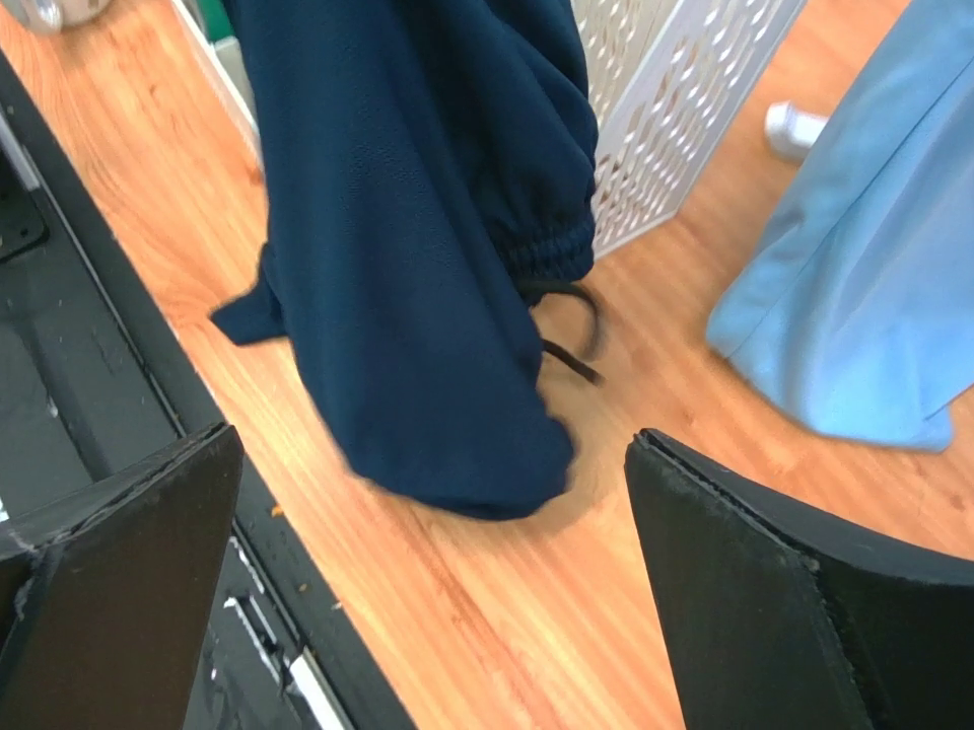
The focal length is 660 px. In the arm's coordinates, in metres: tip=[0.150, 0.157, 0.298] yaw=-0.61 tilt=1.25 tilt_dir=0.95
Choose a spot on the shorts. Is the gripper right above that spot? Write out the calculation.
Shorts: at (422, 227)
Where the gripper would land: (429, 551)
Offset right in the image ≈ -0.004 m
Offset up in the image ≈ 0.101 m
Image right, in the arm's axes = (cos(yaw), sin(yaw)) = (cos(-0.61), sin(-0.61)) = (0.820, -0.573)
Image up, in the arm's axes = (-sin(yaw), cos(yaw)) = (0.573, 0.820)
Move = offset right × image right + offset up × image up = -0.004 × (0.820, -0.573) + 0.101 × (0.573, 0.820) = (0.055, 0.085) m
Goal = tip + move = (0.150, 0.157) + (0.055, 0.085) = (0.205, 0.242) m
Distance to move = √(0.055² + 0.085²) = 0.101 m
Lined up (within 0.02 m)? 0.101 ≥ 0.02, so no
